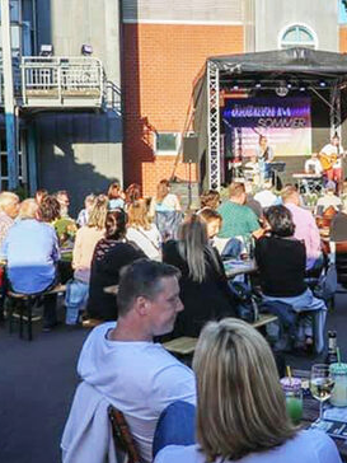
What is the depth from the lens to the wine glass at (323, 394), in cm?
280.3
